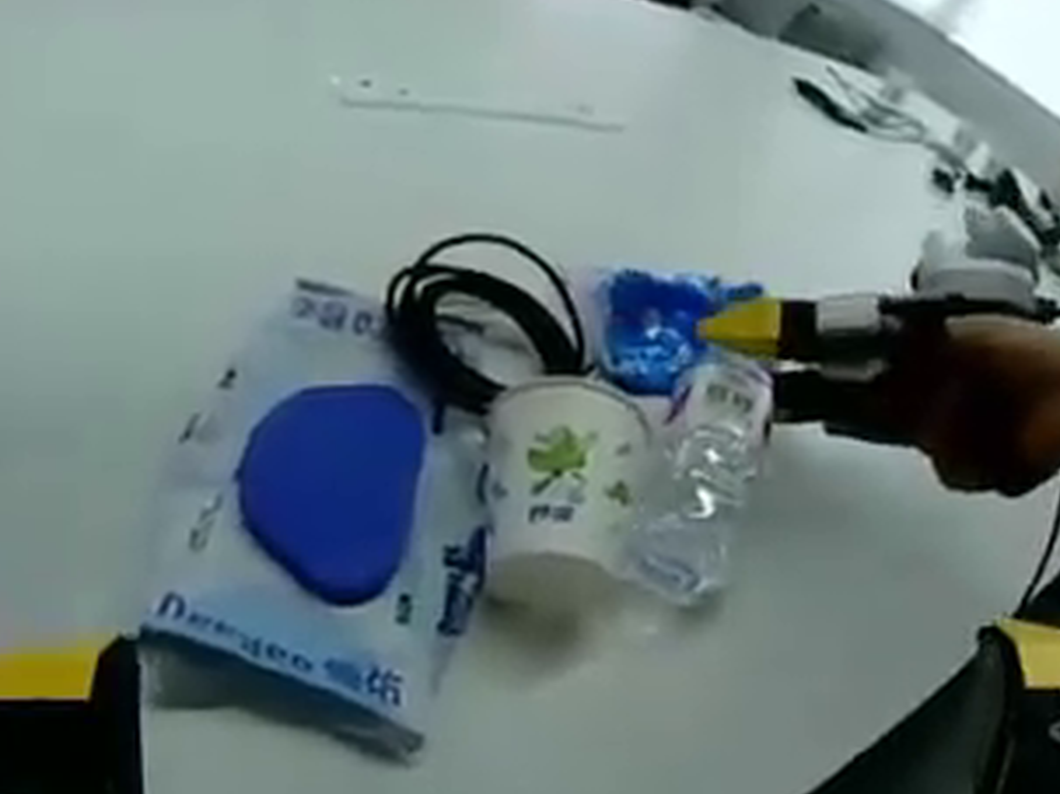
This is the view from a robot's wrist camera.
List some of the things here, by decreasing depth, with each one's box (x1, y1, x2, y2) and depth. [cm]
- office chair: [773, 0, 889, 70]; 228.4 cm
- blue plastic wrapper: [598, 269, 763, 395]; 43.5 cm
- coiled black cable: [385, 231, 588, 413]; 36.7 cm
- clear plastic bottle: [633, 353, 773, 605]; 33.5 cm
- blue oval object: [238, 385, 427, 605]; 29.2 cm
- white paper cup: [483, 378, 654, 619]; 28.4 cm
- blue white plastic package: [140, 280, 483, 759]; 22.5 cm

